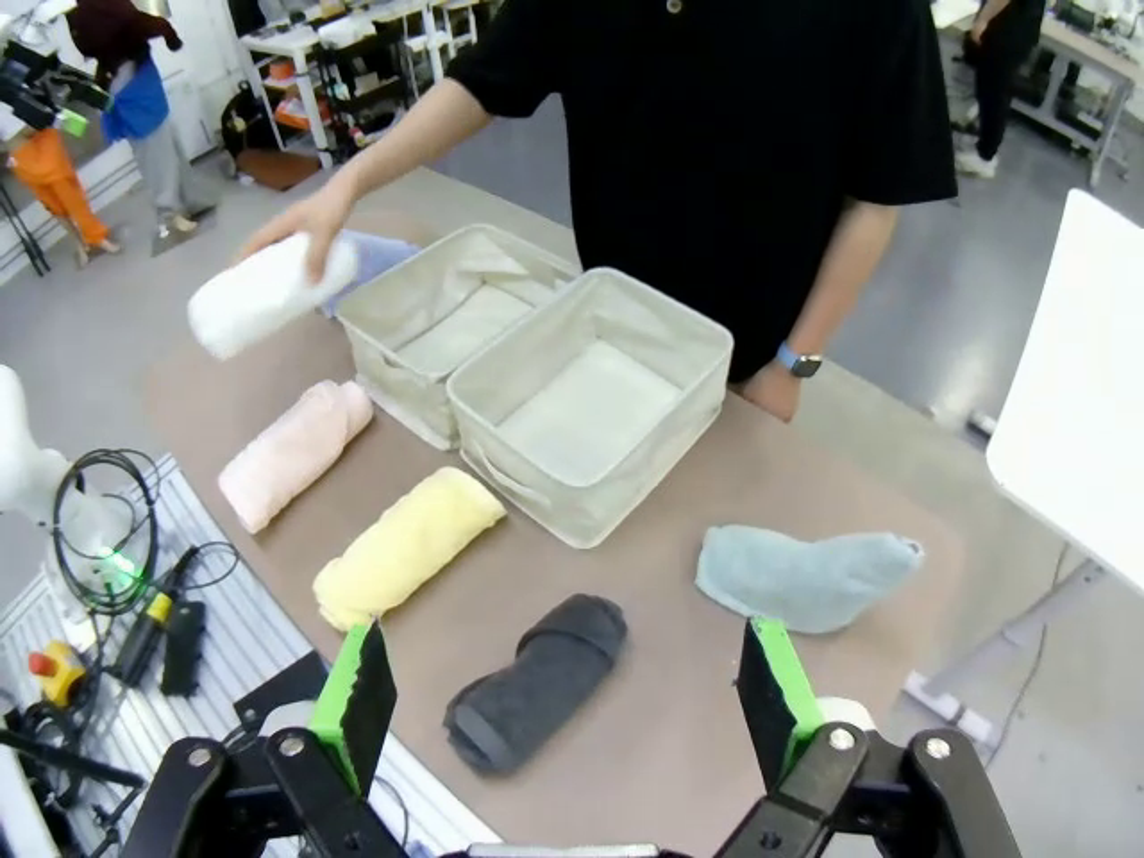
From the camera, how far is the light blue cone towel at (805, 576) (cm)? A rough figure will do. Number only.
58
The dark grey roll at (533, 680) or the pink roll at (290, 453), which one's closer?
dark grey roll
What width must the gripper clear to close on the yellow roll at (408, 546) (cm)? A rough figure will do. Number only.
9
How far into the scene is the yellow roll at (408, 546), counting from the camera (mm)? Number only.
665
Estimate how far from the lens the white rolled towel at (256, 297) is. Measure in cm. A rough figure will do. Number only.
64
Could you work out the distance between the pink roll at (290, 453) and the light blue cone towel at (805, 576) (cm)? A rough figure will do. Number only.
60
